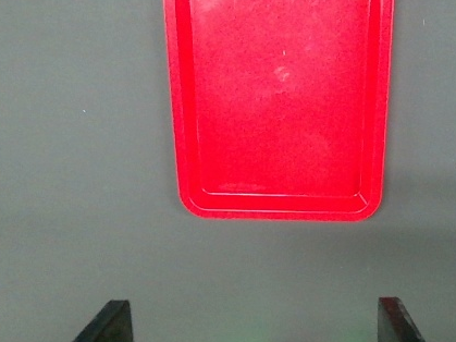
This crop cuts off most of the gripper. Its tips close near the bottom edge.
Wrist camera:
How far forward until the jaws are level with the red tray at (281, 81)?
0.382 m

